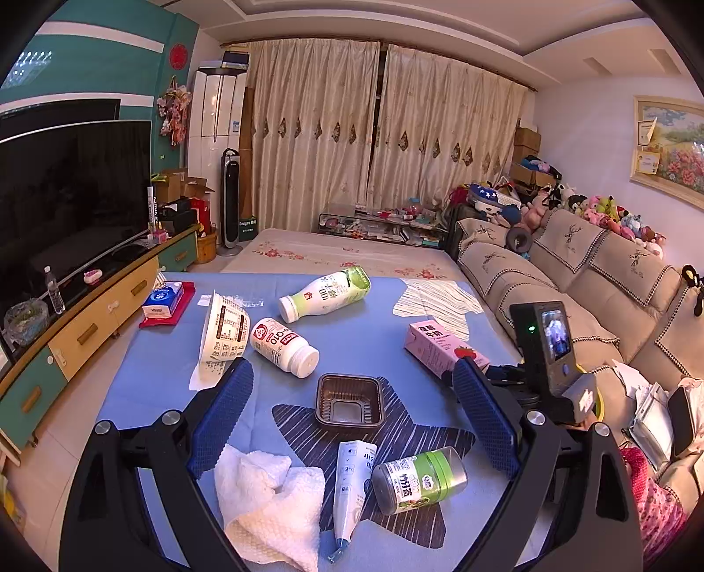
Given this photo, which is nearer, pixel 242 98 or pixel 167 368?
pixel 167 368

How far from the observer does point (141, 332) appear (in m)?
0.322

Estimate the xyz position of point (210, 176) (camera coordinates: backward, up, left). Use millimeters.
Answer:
(-2095, 1045, 1280)

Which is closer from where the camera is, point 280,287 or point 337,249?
point 280,287

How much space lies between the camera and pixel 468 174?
8.319 ft

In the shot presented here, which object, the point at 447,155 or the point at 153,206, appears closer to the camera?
the point at 153,206

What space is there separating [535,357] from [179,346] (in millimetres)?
418

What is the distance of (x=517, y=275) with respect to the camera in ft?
4.730

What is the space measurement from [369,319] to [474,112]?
2.906 m

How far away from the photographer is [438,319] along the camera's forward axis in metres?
0.461

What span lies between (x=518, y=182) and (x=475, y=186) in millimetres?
558

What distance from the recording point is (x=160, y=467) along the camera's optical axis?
0.152ft

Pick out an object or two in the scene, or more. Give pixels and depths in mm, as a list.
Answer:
- paper cup (224, 328): 278 mm
- sofa (572, 281): 1385 mm
- green-white bottle (325, 292): 409 mm
- white tissue (263, 497): 146 mm
- green-lidded jar (419, 479): 170 mm
- brown plastic tray (349, 401): 291 mm

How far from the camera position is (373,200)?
9.309ft

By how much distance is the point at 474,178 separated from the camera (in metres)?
2.555

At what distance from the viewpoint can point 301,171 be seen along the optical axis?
2.579 meters

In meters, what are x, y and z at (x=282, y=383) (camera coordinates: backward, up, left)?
(-0.301, -0.111, 0.079)

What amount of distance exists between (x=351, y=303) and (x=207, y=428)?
1.337ft
